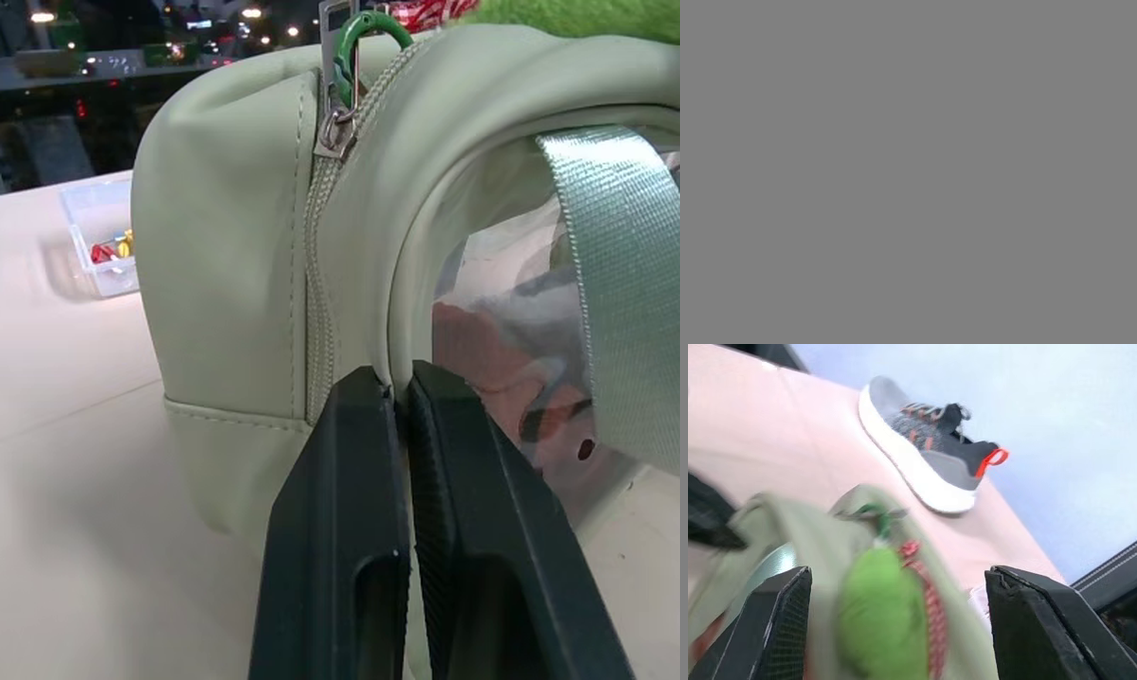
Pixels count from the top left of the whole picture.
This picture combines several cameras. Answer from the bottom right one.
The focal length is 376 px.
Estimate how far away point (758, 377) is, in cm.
50.5
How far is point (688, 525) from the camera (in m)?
0.172
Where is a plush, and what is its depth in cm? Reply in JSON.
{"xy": [882, 614], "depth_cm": 13.1}
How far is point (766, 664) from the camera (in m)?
0.066
